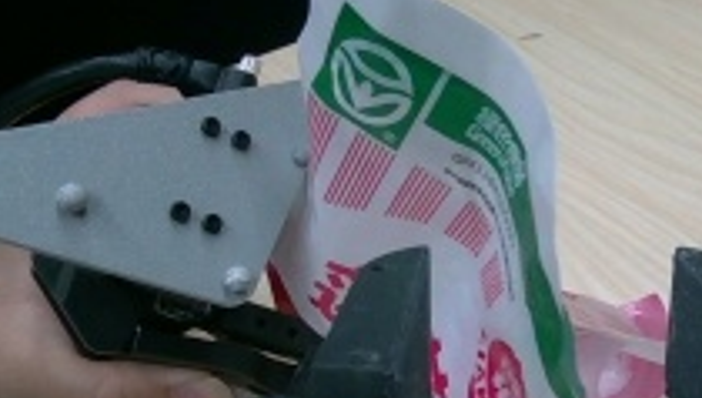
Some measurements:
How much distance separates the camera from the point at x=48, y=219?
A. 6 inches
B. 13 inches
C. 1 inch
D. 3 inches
A
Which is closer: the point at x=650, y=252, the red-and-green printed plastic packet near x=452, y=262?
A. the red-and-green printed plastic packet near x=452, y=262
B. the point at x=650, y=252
A
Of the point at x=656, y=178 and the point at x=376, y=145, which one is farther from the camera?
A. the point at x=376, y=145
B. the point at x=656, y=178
B
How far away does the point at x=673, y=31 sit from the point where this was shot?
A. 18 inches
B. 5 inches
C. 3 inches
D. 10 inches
A
